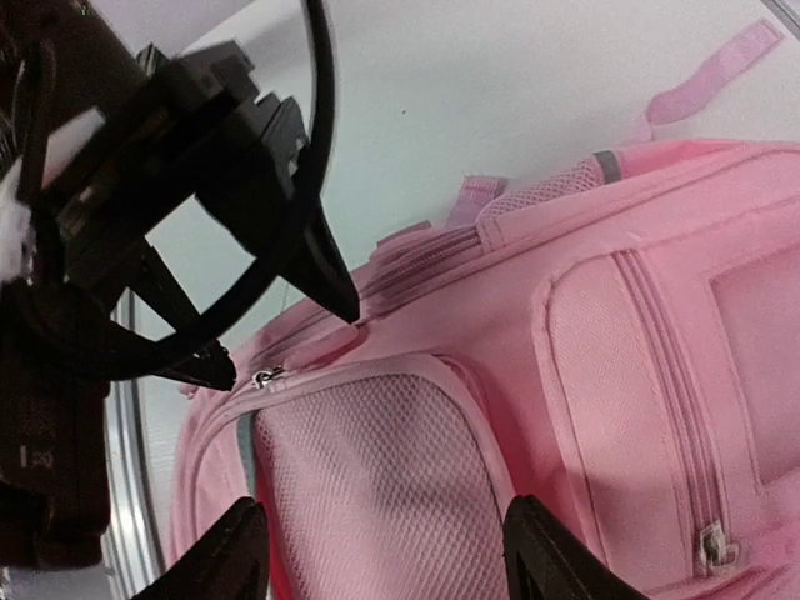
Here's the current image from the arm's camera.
<question>Please state the horizontal and vertical adjustment that aligns the gripper's axis with the bag at (579,346). Tell me briefly.</question>
<answer>That's 55 mm to the right and 21 mm up.</answer>
<question>Determine whether the pink strap at (676,105) or the metal zip slider at (268,375) is closer to the gripper's fingertip. Tell me briefly.</question>
<answer>Should be the metal zip slider.</answer>
<question>Is the grey reflective strip at (245,424) left or right of the gripper, and by how much? Tell me briefly.</question>
<answer>From here, 59 mm to the left.</answer>
<question>Suppose you drive the end effector forward by 110 mm. Would you still come up short of the grey reflective strip at (245,424)? Return a boolean.</question>
<answer>False</answer>
<question>In gripper-forward terms, how far away is the bag at (579,346) from the tips? Tell me briefly.</question>
<answer>Around 42 mm to go.</answer>
